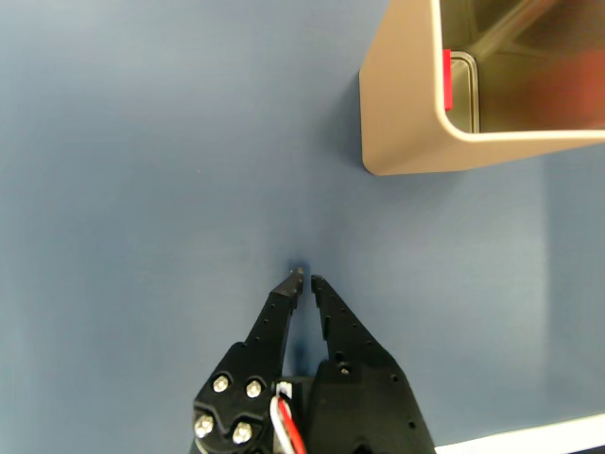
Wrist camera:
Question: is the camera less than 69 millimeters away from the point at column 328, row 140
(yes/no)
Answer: no

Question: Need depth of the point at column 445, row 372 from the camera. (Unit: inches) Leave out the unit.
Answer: 6.0

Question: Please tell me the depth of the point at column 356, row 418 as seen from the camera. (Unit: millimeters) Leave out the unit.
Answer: 65

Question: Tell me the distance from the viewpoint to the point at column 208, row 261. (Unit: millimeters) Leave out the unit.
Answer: 151

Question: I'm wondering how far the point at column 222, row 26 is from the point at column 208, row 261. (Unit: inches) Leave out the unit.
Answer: 5.8

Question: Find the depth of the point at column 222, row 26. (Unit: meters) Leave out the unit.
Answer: 0.144

